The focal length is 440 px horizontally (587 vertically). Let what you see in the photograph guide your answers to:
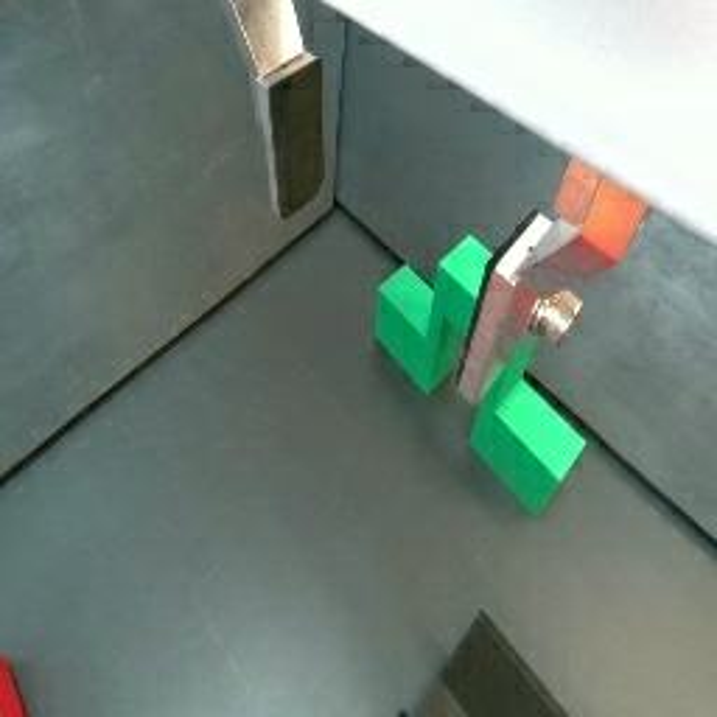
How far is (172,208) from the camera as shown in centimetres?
35.7

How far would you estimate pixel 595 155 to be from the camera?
0.07 meters

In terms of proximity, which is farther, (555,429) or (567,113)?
(555,429)

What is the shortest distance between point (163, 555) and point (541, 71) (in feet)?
0.97

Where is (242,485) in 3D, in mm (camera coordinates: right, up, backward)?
(-76, -66, -310)

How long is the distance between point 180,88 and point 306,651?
0.33 m

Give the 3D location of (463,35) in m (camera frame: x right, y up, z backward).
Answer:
(0.019, 0.041, -0.074)

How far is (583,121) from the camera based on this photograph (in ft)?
0.22

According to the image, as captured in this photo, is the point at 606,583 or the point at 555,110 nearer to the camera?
the point at 555,110

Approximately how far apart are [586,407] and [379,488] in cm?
16.0

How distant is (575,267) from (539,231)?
0.01 meters

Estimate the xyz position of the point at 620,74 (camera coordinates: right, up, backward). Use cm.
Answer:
(3.9, 3.1, -6.2)

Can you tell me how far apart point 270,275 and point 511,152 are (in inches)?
8.68

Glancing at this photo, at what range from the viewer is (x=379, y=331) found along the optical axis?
361 millimetres

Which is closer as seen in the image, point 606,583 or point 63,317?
point 606,583

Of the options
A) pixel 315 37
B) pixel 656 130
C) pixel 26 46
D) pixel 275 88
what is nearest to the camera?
pixel 656 130

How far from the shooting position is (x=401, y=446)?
32.5 centimetres

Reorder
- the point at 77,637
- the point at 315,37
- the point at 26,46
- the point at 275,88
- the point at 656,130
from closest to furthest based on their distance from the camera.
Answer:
the point at 656,130
the point at 275,88
the point at 77,637
the point at 26,46
the point at 315,37

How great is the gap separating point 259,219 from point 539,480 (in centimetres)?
28.0

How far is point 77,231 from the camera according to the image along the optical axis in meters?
0.32

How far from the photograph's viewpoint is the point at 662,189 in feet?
0.20

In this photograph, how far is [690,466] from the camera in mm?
290

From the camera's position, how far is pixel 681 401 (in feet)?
0.96
